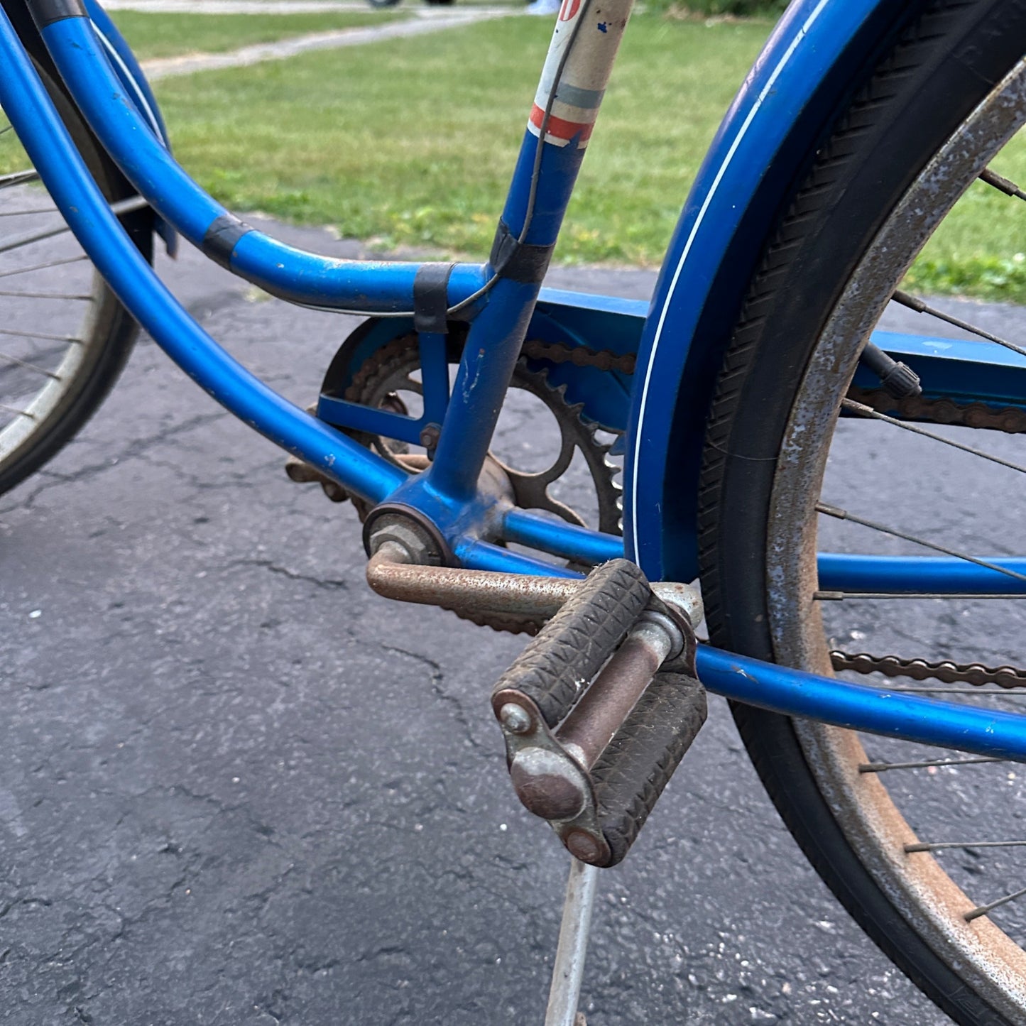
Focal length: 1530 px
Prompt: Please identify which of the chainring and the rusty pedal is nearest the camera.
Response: the rusty pedal

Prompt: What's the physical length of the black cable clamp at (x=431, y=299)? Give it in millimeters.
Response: about 37 mm

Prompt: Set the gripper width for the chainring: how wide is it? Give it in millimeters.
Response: about 188 mm

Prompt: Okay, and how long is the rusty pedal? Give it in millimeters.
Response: about 132 mm

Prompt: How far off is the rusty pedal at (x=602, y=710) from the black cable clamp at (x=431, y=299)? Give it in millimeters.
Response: about 258 mm

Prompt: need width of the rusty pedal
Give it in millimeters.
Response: about 92 mm

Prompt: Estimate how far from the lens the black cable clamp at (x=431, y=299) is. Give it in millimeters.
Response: about 816 mm

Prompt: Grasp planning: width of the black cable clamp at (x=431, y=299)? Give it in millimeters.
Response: about 18 mm

